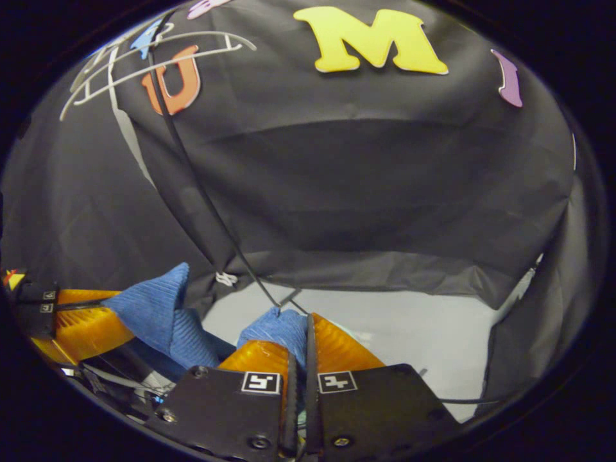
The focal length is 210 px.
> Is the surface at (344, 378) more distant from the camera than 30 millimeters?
yes
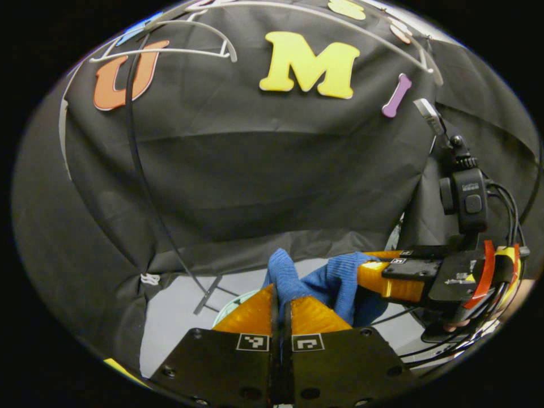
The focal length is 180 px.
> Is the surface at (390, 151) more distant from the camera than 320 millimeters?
yes
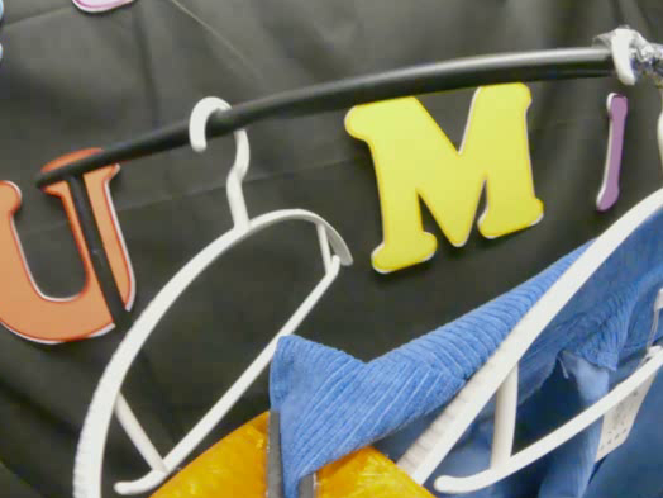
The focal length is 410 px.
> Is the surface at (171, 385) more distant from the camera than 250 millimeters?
yes
